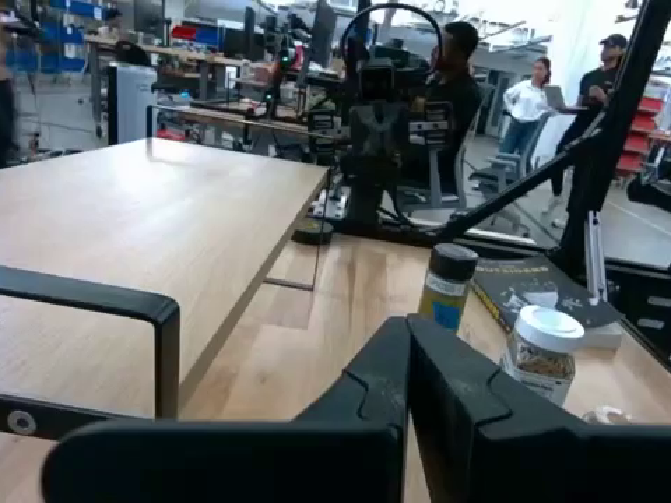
Weighing point (326,426) against point (278,327) for camera distance, the nearer is point (326,426).
Weighing point (578,361) against point (76,99) for camera distance, the nearer is point (578,361).
Weighing point (81,91) against point (271,102) for camera distance, the nearer is point (271,102).
From the viewpoint of this photo, point (76,55) is 13 feet away.
